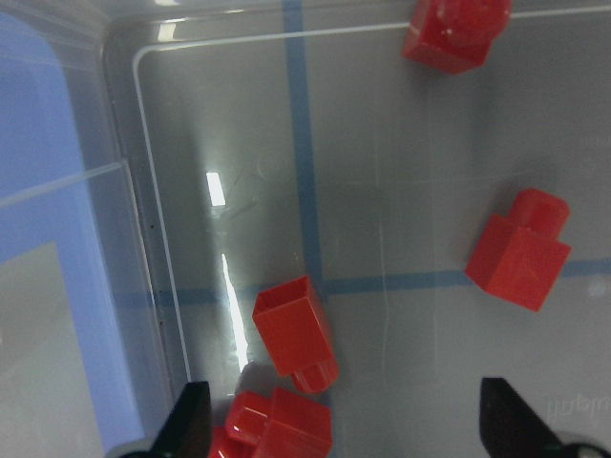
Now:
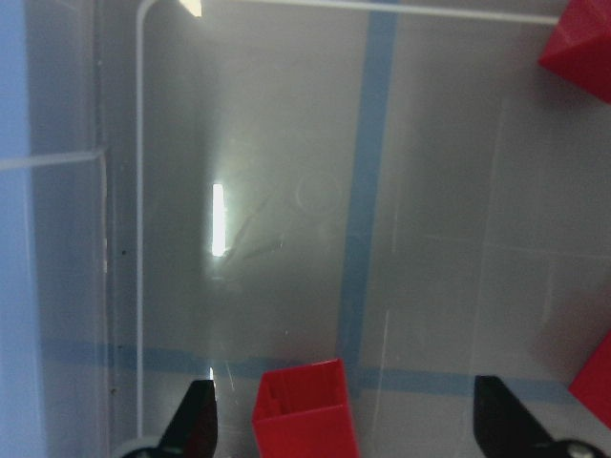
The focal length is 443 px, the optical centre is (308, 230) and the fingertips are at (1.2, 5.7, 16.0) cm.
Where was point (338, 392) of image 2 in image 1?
[305, 292]
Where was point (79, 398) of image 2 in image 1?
[140, 329]
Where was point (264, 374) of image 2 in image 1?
[259, 293]
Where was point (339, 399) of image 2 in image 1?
[304, 294]
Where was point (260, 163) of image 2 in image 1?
[230, 152]
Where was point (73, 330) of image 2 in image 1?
[129, 285]
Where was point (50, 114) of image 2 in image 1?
[90, 142]
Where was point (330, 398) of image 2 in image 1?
[299, 295]
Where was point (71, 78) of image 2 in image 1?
[98, 116]
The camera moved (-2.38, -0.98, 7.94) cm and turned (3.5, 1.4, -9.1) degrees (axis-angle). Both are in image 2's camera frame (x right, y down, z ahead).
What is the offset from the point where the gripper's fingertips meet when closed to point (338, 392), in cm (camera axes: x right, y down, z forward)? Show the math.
Same point in image 1: (305, 292)
Lens distortion: small
Corrected for the turn = (305, 292) rotated by (-3.5, -1.4, 9.1) degrees = (282, 318)
Disparity in y = 318 - 392 = -74 px
Pixels from centre = 318 - 230 = 88 px
Depth = (focal length · move down - pixels from centre · move ahead) / disparity = (443 · (-0.98) - 88 · 7.94) / (-74) = (-434.14 - 698.72) / (-74) = -1132.86 / (-74) = 15.3 cm
Right of the camera = (x - centre x) · depth / focal length = (338 - 308) · 15.3 / 443 = 1.0 cm
Down from the camera = (y - centre y) · depth / focal length = (392 - 230) · 15.3 / 443 = 5.6 cm
From the fingertips = (right, down, depth) - fingertips = (1.0, 5.6, 15.3) - (1.2, 5.7, 16.0) = (-0.2, -0.1, -0.7) cm
Would the fingertips close on that exact spot? yes
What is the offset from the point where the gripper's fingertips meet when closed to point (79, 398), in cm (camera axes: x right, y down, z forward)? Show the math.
Same point in image 1: (140, 329)
Lens distortion: small
Corrected for the turn = (140, 329) rotated by (-3.5, -1.4, 9.1) degrees = (109, 329)
Disparity in y = 329 - 398 = -69 px
Pixels from centre = 329 - 230 = 99 px
Depth = (focal length · move down - pixels from centre · move ahead) / disparity = (443 · (-0.98) - 99 · 7.94) / (-69) = (-434.14 - 786.06) / (-69) = -1220.2 / (-69) = 17.7 cm
Right of the camera = (x - centre x) · depth / focal length = (79 - 308) · 17.7 / 443 = -9.1 cm
Down from the camera = (y - centre y) · depth / focal length = (398 - 230) · 17.7 / 443 = 6.7 cm
From the fingertips = (right, down, depth) - fingertips = (-9.1, 6.7, 17.7) - (1.2, 5.7, 16.0) = (-10.3, 1.0, 1.7) cm
Would the fingertips close on that exact spot? no
